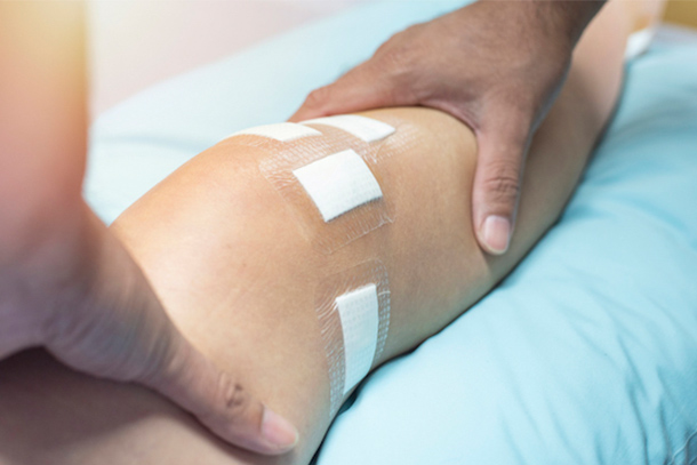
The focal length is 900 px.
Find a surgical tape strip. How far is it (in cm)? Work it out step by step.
Pixel: (353, 325)
Edges: (333, 415), (363, 263)
Span in pixels = √((363 − 333)² + (415 − 263)²) = 155 px
Actual span ≈ 7.2 cm
Depth = focal length × actual span ÷ span in pixels = 900 × 7.2 ÷ 155 = 41.8 cm
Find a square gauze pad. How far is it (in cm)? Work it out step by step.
Pixel: (359, 331)
Edges: (350, 390), (361, 287)
Span in pixels = √((361 − 350)² + (390 − 287)²) = 104 px
Actual span ≈ 4.8 cm
Depth = focal length × actual span ÷ span in pixels = 900 × 4.8 ÷ 104 = 41.5 cm
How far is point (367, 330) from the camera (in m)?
0.42
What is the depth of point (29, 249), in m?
0.29
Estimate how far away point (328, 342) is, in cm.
40.5
